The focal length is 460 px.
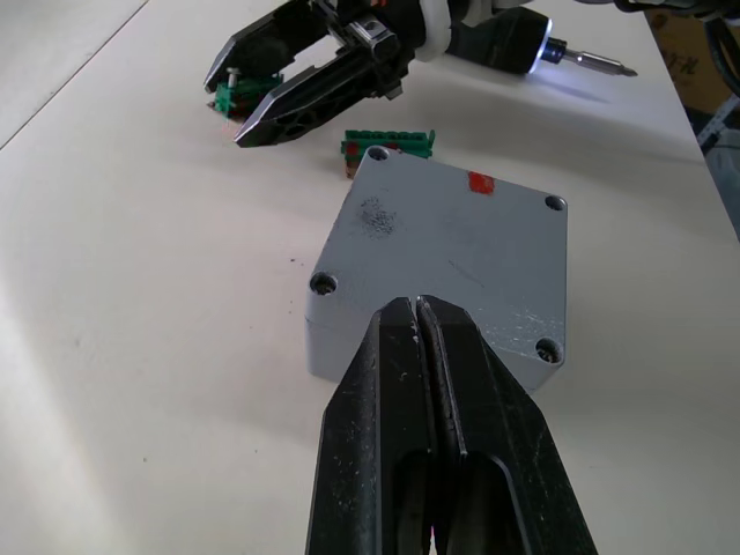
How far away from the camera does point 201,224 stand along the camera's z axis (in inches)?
8.38

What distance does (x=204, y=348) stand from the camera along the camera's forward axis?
7.01 inches

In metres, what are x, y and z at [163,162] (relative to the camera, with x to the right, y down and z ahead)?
(-0.107, -0.059, 0.234)

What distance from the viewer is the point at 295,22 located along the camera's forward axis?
22.8cm

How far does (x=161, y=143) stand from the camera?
24.1 centimetres

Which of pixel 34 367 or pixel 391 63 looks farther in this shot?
pixel 391 63

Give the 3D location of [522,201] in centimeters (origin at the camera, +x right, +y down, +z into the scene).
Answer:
(5.6, -2.7, 16.7)

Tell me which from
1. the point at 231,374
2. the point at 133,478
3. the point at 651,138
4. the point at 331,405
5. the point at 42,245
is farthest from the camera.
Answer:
the point at 651,138

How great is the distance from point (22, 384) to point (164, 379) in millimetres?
50

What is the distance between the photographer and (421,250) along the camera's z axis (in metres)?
0.149

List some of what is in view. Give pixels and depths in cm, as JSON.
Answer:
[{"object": "electric screwdriver", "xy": [515, 41], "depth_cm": 29.2}]

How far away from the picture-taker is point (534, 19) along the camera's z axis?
0.936ft

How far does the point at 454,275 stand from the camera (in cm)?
14.4

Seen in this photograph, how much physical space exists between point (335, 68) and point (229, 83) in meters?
0.068

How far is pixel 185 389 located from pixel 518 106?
25.9cm

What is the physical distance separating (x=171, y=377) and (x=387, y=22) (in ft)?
0.574

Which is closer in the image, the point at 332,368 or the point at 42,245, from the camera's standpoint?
the point at 332,368

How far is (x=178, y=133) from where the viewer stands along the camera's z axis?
246 millimetres
